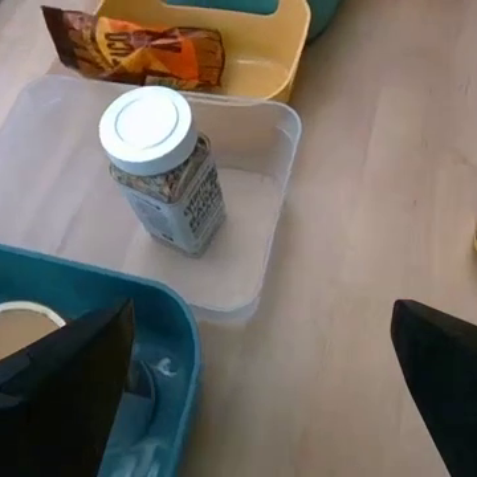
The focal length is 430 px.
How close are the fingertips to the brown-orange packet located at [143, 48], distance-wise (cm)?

25.1

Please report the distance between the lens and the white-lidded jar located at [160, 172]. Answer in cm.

20.2

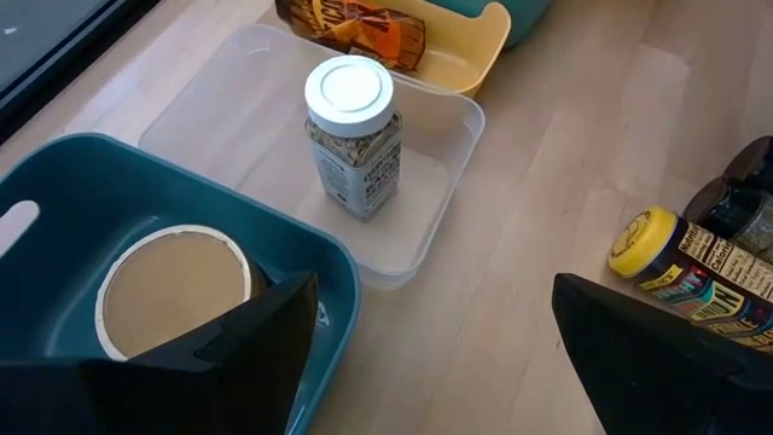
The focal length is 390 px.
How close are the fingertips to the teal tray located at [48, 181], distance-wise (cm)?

24.3

